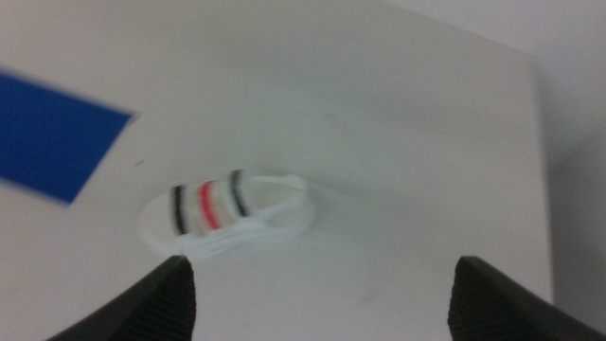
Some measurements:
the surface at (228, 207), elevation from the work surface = 0.04 metres
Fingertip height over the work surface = 0.19 metres
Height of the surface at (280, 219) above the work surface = 0.02 metres
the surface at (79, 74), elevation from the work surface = 0.00 metres
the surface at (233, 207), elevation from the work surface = 0.04 metres
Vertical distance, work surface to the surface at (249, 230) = 0.02 metres
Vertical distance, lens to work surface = 0.31 metres
